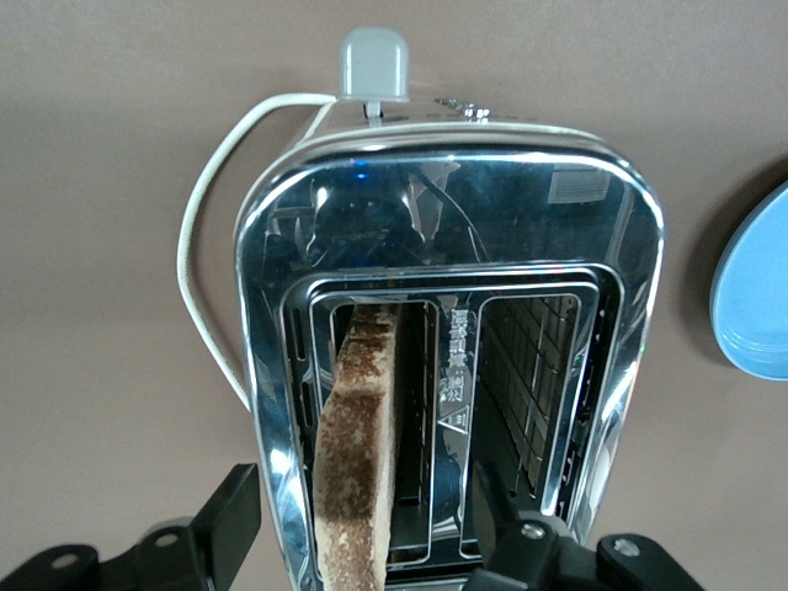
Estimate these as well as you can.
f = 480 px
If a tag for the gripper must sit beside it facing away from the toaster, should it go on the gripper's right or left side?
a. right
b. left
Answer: b. left
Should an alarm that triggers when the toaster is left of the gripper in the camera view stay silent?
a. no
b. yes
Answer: b. yes
